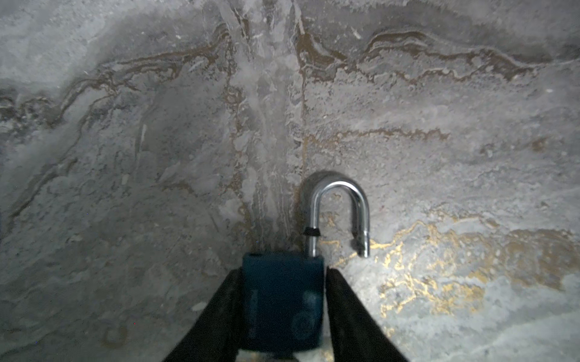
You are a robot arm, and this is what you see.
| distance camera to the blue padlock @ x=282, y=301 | 86 mm |
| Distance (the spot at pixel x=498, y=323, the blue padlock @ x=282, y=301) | 106 mm |
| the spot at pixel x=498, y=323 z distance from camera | 98 mm |
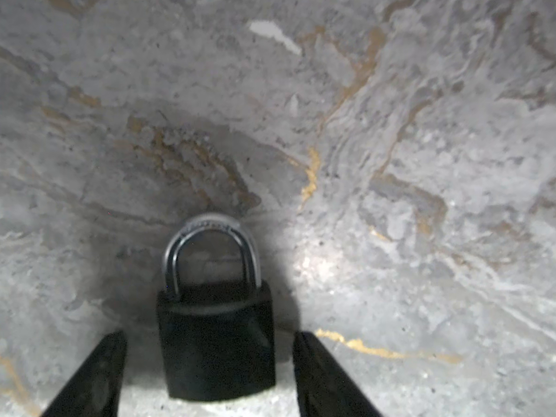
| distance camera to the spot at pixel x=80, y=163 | 74 mm |
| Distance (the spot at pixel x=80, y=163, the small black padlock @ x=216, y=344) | 58 mm |
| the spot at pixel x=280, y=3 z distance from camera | 76 mm |
